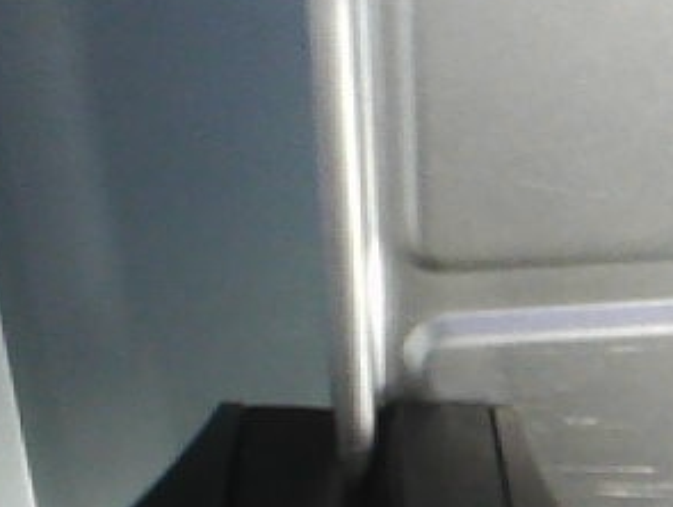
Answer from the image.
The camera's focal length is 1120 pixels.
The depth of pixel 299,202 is 0.271 m.
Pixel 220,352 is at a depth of 0.265 m.
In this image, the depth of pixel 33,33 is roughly 0.270 m.
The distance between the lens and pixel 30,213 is 0.268 m.
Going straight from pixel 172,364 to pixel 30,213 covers 0.049 m.
